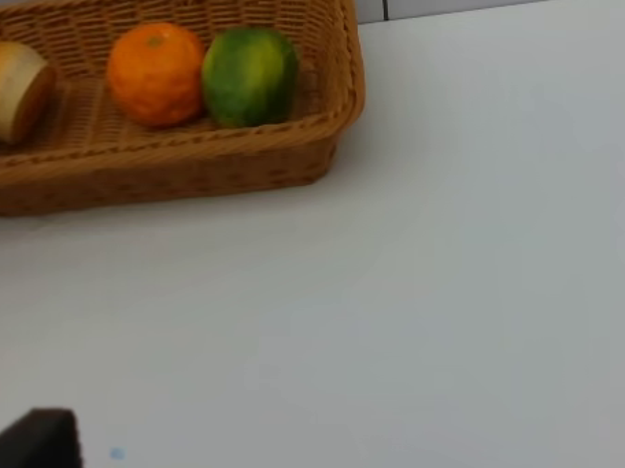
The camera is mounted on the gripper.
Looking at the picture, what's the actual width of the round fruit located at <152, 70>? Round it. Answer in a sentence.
The breadth of the round fruit located at <152, 70> is about 6 cm.
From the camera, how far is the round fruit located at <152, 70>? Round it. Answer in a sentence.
The round fruit located at <152, 70> lies at roughly 57 cm from the camera.
